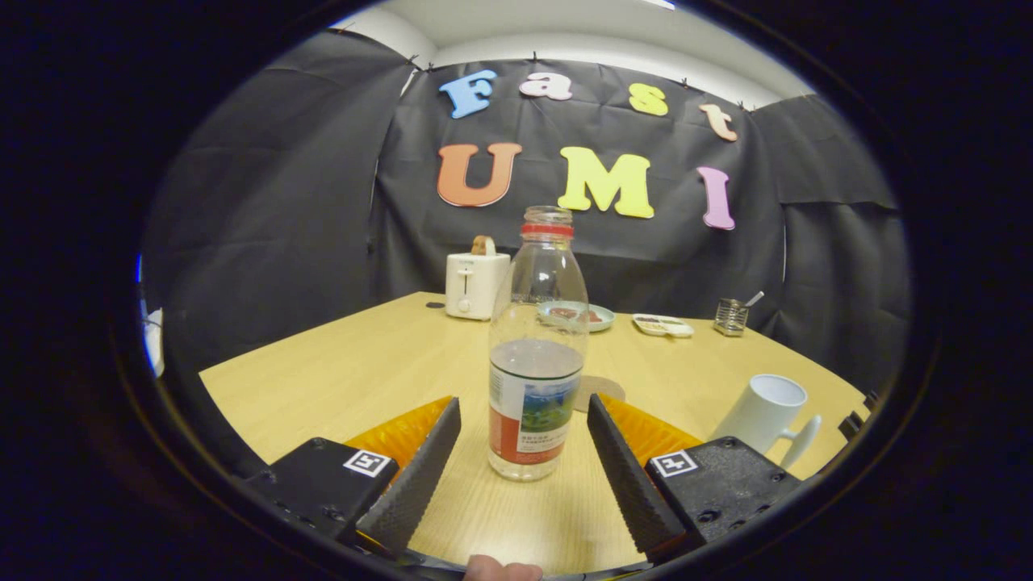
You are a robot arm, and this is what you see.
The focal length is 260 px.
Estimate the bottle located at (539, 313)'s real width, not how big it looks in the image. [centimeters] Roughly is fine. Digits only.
5

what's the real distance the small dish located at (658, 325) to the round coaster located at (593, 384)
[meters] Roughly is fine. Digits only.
0.36

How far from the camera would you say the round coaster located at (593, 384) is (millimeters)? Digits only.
324

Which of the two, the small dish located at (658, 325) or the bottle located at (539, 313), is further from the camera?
small dish

